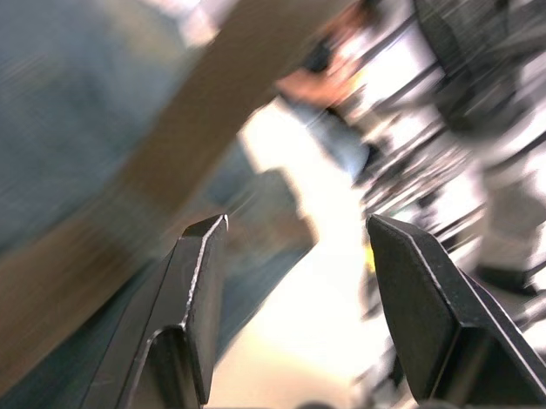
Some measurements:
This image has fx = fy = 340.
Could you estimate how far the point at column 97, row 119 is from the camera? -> Roughly 22.6 cm.
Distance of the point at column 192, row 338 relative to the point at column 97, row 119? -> Around 20.9 cm.
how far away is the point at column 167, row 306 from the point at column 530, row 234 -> Around 36.1 cm.
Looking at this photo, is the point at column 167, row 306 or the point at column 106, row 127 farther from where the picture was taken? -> The point at column 106, row 127, it's more distant.
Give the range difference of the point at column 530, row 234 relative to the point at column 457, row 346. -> The point at column 530, row 234 is 25.5 cm farther back.
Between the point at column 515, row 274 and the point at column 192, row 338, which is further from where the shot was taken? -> I'd go with the point at column 515, row 274.
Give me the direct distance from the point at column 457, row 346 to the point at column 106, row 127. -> Around 23.5 cm.
